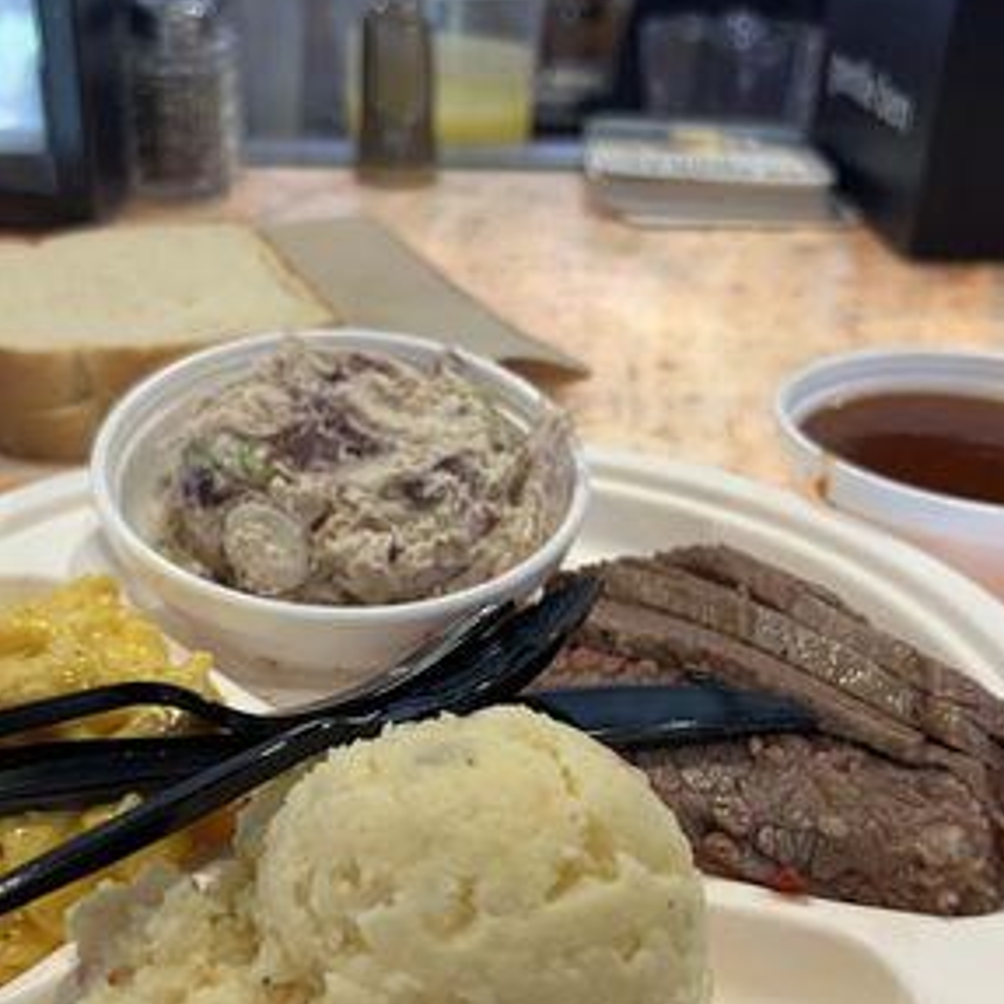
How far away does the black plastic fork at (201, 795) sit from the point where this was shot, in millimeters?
Looks like 353 mm.
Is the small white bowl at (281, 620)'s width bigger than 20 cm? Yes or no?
no
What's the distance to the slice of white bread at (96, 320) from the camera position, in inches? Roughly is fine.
21 in, roughly.
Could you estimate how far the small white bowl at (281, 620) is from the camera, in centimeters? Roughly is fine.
The small white bowl at (281, 620) sits about 42 cm away.
